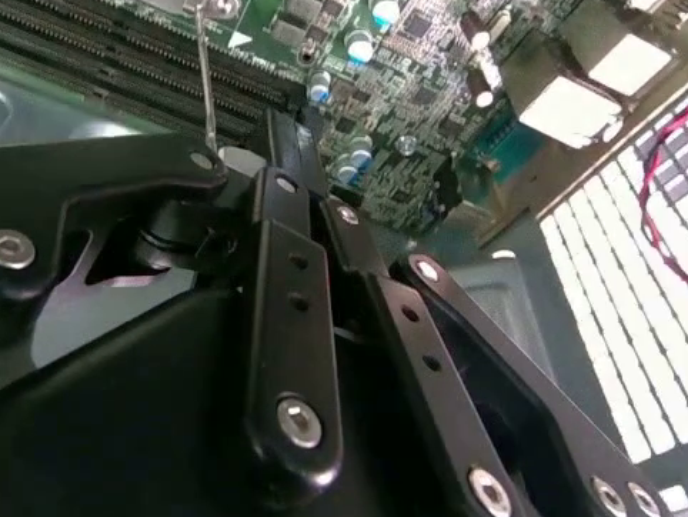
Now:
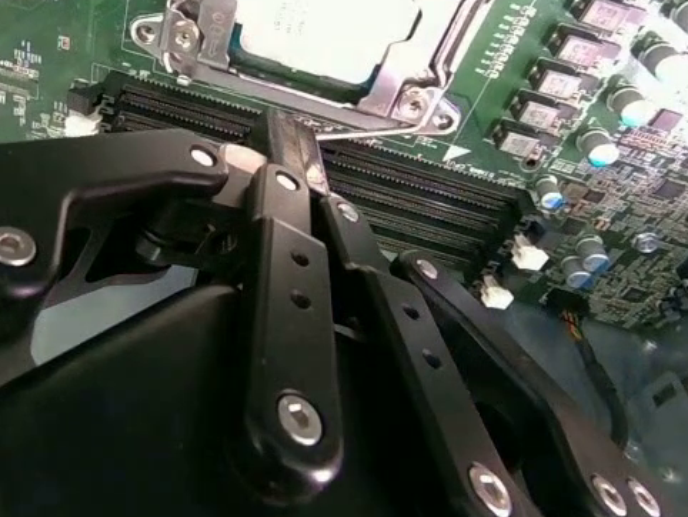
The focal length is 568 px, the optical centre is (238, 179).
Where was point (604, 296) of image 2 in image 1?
[376, 195]
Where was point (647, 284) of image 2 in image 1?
[410, 187]
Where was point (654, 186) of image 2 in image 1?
[412, 91]
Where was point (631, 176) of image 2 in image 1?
[392, 79]
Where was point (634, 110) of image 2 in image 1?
[383, 10]
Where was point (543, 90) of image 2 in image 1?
out of view
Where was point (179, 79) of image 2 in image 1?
out of view
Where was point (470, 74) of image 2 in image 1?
out of view
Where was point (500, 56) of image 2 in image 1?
out of view
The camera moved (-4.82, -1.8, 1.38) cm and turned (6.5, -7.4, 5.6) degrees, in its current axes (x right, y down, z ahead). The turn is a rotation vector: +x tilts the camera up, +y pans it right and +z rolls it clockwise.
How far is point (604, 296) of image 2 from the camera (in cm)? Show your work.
Same point in image 1: (376, 195)
Lens distortion: small
Without the rotation = (376, 195) rotated by (-6.5, 7.4, -5.6) degrees = (462, 244)
Shift in x = 462 - 604 = -142 px
Pixels from centre = 462 - 238 = 224 px
Depth = (focal length * move right - pixels from centre * move ahead) / shift = (568 * (-4.82) - 224 * 1.38) / (-142) = (-2737.76 - 309.12) / (-142) = -3046.88 / (-142) = 21.5 cm
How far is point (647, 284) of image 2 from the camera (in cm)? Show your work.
Same point in image 1: (410, 187)
Lens distortion: too large to triangulate
Depth by eye: about 20.2 cm
